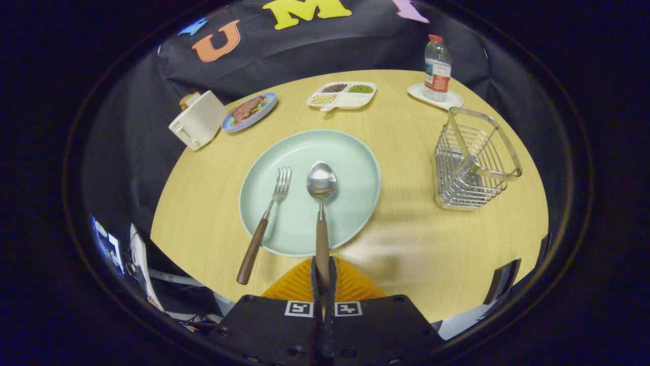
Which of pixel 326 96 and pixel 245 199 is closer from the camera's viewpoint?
pixel 245 199

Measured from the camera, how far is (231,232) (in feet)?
0.718

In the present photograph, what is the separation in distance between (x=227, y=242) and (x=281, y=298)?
19.6 cm

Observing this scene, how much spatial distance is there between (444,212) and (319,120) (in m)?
0.296

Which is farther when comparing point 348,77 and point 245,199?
point 348,77

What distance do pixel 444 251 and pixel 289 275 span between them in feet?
0.556

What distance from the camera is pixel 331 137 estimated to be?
0.808 feet

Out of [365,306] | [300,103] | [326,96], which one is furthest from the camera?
[300,103]

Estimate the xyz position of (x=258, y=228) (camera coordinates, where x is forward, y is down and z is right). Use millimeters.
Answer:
(173, 56, -84)

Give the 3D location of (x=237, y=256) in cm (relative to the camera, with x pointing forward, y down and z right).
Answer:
(19.4, 12.0, -13.7)

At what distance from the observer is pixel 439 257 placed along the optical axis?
0.456ft

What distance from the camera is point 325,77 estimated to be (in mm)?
497

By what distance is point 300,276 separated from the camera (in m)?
0.100

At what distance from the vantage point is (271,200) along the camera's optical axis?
0.224m

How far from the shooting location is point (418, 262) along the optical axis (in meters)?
0.144

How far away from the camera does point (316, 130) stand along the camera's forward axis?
250 mm

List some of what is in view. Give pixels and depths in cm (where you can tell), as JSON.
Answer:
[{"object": "cream toaster", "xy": [196, 122]}, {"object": "red cap", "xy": [435, 38]}, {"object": "pale green round plate", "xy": [355, 173], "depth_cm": 21.7}, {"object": "silver wire cutlery holder", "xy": [475, 162]}, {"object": "white flat dish", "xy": [450, 101], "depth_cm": 26.8}, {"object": "steel spoon", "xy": [321, 195], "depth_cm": 19.4}]

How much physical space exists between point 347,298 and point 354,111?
35.2 centimetres
